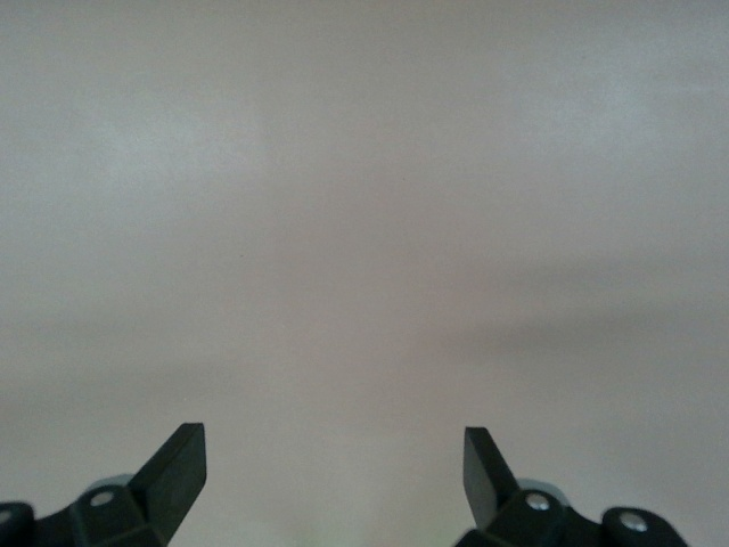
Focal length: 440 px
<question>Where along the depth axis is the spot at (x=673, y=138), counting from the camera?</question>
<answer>514 mm</answer>
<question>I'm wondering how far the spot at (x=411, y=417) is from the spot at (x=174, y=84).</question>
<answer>505 mm</answer>
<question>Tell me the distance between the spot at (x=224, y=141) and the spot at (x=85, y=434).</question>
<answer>441 mm</answer>
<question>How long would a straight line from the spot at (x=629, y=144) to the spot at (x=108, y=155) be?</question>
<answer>620 mm</answer>
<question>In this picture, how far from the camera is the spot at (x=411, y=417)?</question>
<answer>587 mm</answer>
